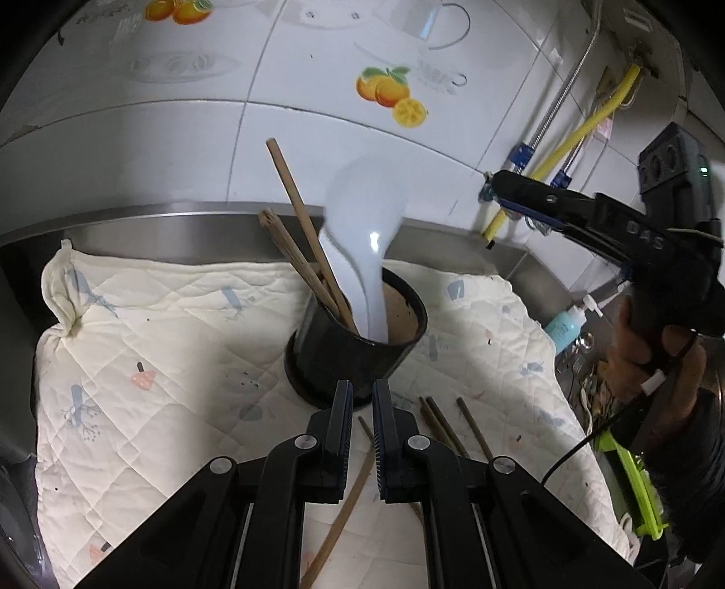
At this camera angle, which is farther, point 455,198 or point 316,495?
point 455,198

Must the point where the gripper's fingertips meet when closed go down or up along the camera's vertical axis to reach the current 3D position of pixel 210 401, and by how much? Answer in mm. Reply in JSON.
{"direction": "down", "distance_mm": 46}

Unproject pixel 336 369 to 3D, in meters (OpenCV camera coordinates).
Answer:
(-0.022, 0.045, 0.226)

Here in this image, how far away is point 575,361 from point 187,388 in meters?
0.789

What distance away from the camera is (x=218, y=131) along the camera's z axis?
0.633ft

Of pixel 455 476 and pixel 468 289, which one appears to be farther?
pixel 468 289

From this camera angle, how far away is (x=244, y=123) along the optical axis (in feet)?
0.657

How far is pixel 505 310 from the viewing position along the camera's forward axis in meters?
0.528

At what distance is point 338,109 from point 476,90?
19.0 cm

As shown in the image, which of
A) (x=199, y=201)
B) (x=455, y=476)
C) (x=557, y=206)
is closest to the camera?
(x=455, y=476)

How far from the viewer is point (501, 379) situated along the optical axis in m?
0.394

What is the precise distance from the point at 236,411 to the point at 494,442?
1.005 ft

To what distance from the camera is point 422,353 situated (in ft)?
1.216

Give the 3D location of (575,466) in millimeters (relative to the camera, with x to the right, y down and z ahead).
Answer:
(361, 258, 316)

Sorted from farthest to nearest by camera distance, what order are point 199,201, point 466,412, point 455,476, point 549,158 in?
1. point 549,158
2. point 466,412
3. point 199,201
4. point 455,476

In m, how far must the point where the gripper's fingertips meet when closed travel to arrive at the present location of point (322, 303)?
0.088

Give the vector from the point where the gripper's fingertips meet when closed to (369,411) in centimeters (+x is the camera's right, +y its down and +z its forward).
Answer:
(0.7, 6.7, 15.3)

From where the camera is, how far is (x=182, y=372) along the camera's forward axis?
0.227 m

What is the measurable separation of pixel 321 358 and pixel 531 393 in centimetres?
37.4

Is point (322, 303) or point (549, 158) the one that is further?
point (549, 158)

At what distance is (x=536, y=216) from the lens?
135 mm

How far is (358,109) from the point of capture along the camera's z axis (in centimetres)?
23.5

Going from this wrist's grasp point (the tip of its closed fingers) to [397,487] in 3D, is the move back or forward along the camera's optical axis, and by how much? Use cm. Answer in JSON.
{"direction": "back", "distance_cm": 6.5}

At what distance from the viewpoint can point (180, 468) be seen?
0.553 feet

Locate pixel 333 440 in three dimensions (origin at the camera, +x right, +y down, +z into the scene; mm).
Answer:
(-10, 40, 83)

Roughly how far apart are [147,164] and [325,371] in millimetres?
265

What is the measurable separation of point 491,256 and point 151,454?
624 mm
